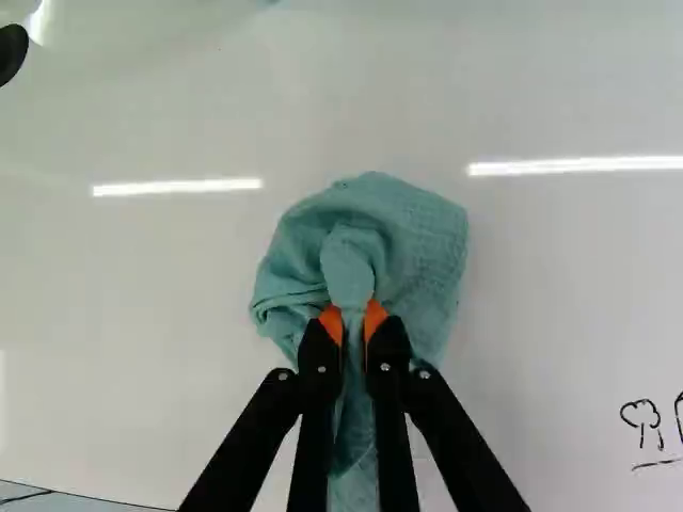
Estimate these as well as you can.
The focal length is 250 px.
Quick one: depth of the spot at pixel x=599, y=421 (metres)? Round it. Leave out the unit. 0.19
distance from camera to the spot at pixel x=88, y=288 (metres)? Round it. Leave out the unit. 0.25
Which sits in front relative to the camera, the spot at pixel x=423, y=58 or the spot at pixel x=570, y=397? spot at pixel x=570, y=397
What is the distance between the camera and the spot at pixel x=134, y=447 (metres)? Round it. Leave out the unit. 0.24
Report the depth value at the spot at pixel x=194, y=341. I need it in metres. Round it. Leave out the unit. 0.24
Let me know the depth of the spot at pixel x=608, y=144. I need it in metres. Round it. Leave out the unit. 0.20
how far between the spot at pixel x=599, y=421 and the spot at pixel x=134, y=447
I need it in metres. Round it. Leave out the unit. 0.41
